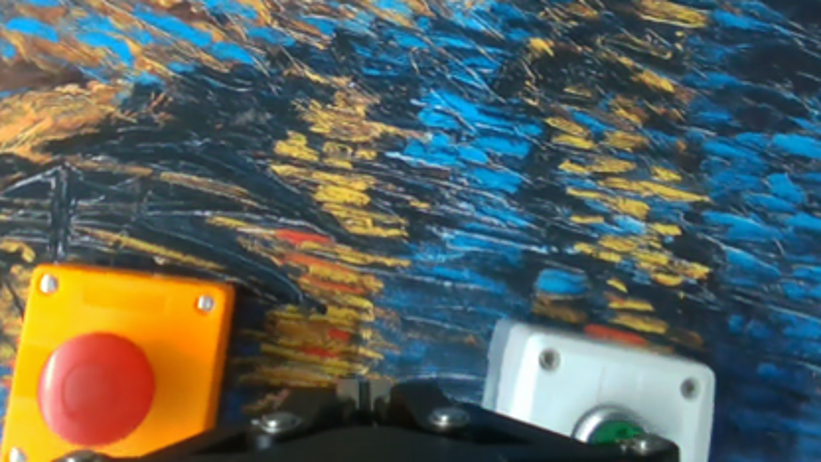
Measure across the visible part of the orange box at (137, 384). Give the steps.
Real size ≈ 7.4 cm
Edge pixels: (15, 365), (218, 397)
Size in pixels = √((218 - 15)² + (397 - 365)²) = 206 px
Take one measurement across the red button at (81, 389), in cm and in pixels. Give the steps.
Real size ≈ 3.9 cm
Edge pixels: (38, 389), (154, 389)
Size in pixels = 154 - 38 = 116 px
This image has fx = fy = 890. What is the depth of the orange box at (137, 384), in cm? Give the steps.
Distance from the camera = focal length × real size / size in pixels = 890 × 7.4 / 206 = 32.0 cm
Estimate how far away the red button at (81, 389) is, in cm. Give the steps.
Distance from the camera = focal length × real size / size in pixels = 890 × 3.9 / 116 = 29.9 cm
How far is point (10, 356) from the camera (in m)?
0.389
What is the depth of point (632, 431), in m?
0.315
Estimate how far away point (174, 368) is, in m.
0.327
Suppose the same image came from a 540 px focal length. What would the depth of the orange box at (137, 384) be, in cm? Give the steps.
Distance from the camera = focal length × real size / size in pixels = 540 × 7.4 / 206 = 19.4 cm
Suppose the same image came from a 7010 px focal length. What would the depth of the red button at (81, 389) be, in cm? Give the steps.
Distance from the camera = focal length × real size / size in pixels = 7010 × 3.9 / 116 = 235.7 cm
